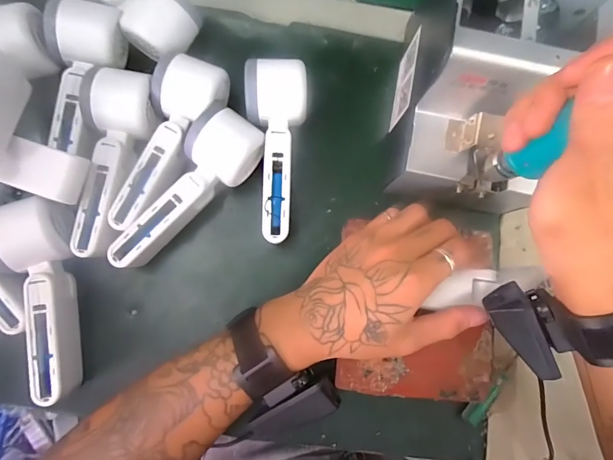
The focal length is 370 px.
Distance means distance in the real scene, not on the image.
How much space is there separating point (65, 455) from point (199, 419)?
0.10 meters

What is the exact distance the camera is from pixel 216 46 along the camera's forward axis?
1.243 ft

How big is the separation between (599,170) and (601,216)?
0.090 ft

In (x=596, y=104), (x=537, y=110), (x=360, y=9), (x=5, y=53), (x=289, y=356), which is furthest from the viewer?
(x=360, y=9)

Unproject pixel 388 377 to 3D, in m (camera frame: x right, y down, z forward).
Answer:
(0.068, 0.122, 0.311)

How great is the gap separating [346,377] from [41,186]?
0.948ft

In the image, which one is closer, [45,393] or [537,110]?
[537,110]

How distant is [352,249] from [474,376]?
5.97 inches

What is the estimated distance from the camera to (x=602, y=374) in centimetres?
23.9

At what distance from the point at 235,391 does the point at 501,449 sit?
25.5 centimetres

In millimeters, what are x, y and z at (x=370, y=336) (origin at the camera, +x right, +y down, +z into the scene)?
(45, 76, 266)

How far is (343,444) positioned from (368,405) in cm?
4.0

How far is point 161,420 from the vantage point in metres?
0.27

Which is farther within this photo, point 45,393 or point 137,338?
point 137,338

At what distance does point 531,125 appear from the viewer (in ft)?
0.66

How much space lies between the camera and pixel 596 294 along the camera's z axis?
213 mm

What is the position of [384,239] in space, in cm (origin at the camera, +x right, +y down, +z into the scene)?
(6.0, 0.8, 28.4)

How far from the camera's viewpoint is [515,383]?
0.35 metres

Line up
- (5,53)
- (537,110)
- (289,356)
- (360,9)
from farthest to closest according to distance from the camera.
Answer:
(360,9), (5,53), (289,356), (537,110)

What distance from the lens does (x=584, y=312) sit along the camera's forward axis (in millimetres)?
226

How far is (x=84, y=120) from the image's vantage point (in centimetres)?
32.5

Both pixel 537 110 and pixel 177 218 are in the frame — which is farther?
pixel 177 218

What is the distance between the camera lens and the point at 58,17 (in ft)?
1.04
